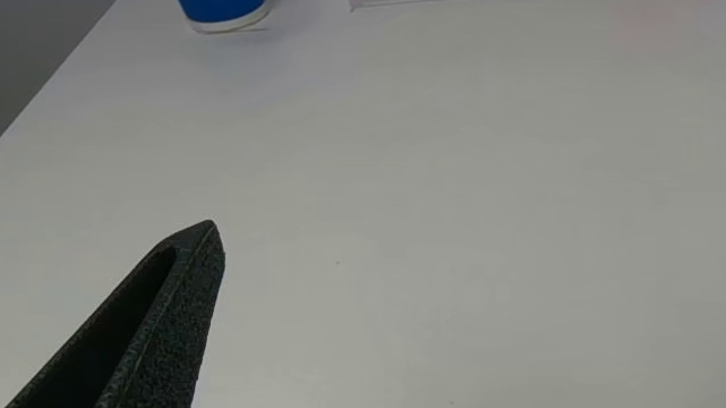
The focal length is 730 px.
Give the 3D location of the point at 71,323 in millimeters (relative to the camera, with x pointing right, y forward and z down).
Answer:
(-121, 322, 51)

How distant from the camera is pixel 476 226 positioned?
326 millimetres

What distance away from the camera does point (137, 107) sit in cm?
47.8

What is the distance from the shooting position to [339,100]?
1.446 ft

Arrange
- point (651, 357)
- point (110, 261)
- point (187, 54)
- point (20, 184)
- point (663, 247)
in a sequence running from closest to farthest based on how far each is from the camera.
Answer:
point (651, 357)
point (663, 247)
point (110, 261)
point (20, 184)
point (187, 54)

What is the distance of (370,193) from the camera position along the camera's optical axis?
36.1 cm

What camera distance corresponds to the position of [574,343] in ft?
0.86

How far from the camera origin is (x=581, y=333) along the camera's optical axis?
0.26 metres

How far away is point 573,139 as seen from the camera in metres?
0.37

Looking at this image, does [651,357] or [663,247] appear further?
[663,247]

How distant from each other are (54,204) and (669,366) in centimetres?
31.4

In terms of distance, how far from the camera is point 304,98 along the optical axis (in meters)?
0.45

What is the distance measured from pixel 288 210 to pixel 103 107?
188 mm

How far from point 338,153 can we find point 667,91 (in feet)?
0.60

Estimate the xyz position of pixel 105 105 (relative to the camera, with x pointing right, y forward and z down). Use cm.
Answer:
(-15.8, 48.5, -6.0)

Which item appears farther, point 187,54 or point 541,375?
point 187,54

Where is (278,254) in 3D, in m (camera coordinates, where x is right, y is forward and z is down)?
(-0.037, 0.334, 0.023)

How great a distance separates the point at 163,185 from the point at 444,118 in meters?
0.15

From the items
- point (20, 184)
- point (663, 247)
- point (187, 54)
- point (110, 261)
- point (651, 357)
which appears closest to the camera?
point (651, 357)

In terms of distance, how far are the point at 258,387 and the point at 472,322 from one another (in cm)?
8.4

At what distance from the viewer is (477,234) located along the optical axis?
321 mm

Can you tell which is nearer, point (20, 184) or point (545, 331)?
point (545, 331)

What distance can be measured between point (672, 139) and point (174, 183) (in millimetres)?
256
